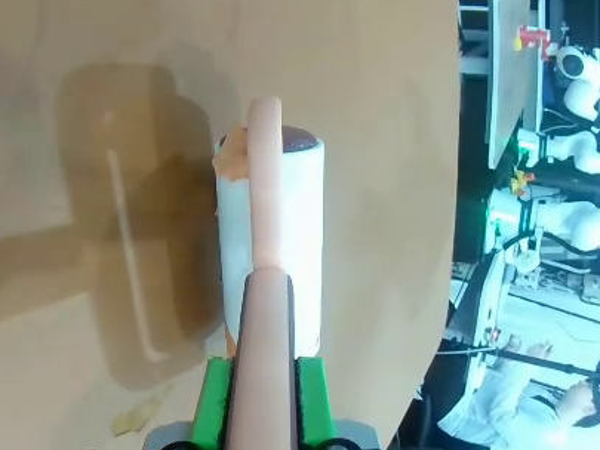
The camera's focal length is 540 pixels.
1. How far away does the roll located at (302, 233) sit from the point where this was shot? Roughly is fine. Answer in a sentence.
The distance from the camera to the roll located at (302, 233) is 0.19 meters.
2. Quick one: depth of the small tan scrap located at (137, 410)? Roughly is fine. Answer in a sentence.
Seen from the camera, the small tan scrap located at (137, 410) lies at a depth of 0.22 meters.
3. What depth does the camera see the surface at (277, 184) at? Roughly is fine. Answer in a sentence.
The distance from the camera to the surface at (277, 184) comes out to 0.16 meters.
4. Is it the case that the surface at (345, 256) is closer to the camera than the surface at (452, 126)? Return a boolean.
true
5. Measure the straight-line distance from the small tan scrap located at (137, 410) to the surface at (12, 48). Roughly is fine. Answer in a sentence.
The distance separating the small tan scrap located at (137, 410) and the surface at (12, 48) is roughly 0.16 meters.
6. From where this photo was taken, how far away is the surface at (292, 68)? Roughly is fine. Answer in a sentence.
In this image, the depth of the surface at (292, 68) is roughly 0.30 meters.
